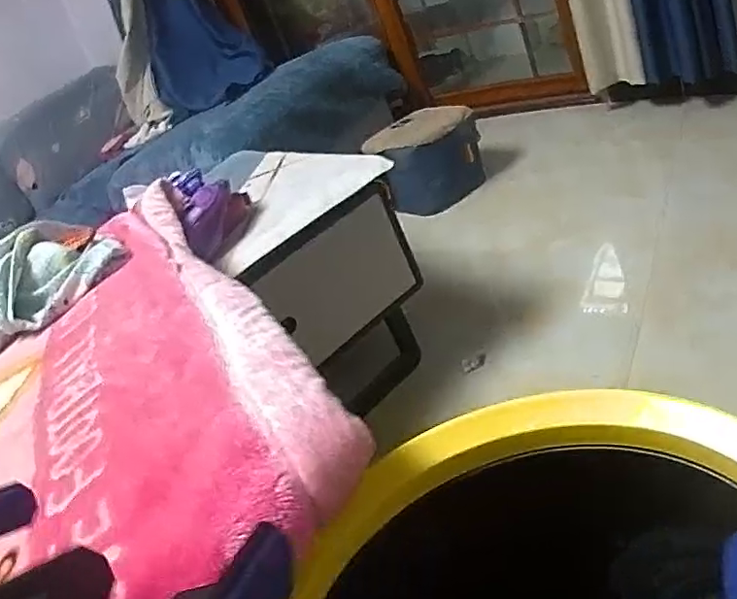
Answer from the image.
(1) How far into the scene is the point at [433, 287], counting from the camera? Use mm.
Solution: 1411 millimetres
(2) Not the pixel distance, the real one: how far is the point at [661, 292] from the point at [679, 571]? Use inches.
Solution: 36.3 inches
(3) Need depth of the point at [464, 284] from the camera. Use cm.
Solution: 137.0 centimetres
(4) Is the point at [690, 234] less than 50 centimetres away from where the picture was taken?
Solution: No
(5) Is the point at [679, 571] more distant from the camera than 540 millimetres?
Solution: No
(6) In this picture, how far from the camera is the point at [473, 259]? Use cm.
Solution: 144.6 centimetres
